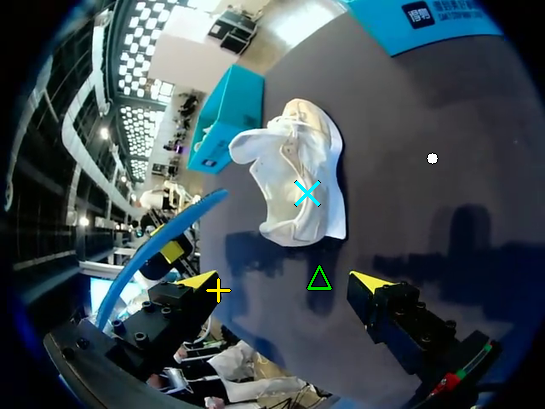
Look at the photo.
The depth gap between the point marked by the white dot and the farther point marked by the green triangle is 12.3cm.
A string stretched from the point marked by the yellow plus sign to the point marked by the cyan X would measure 15.9cm.
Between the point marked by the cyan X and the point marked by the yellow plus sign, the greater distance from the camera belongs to the point marked by the cyan X.
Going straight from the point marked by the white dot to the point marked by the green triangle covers 25.8cm.
